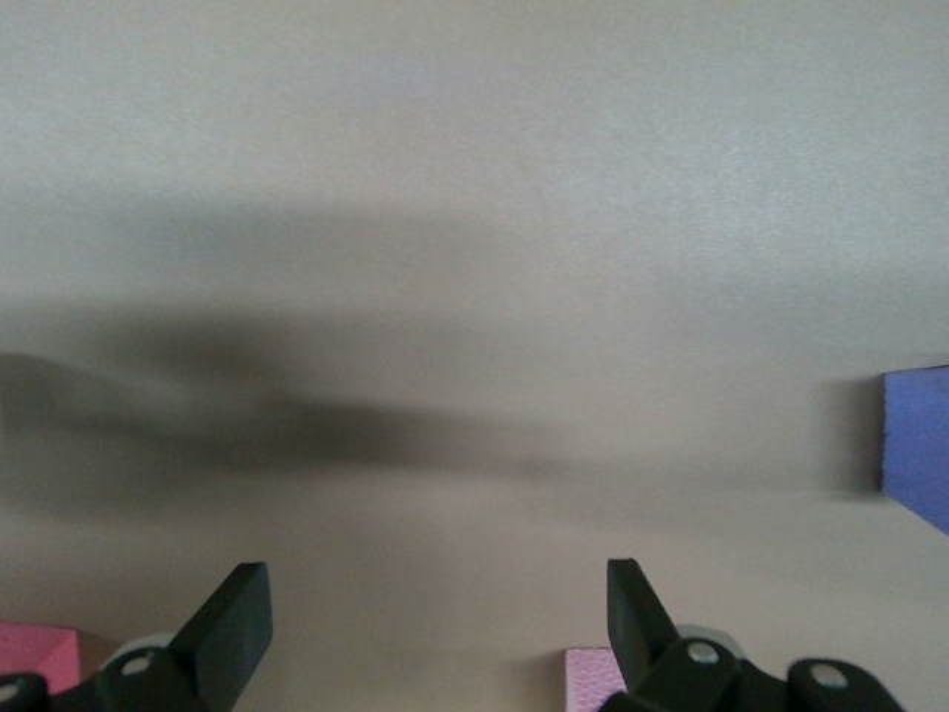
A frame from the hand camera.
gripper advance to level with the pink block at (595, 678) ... 3.7 in
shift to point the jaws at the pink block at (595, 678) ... right 2.6 in / down 4.0 in
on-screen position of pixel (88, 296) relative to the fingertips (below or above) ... above
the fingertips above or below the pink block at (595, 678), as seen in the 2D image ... above
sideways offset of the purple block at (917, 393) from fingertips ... right 7.6 in
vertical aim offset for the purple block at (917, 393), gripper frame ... up 1.4 in
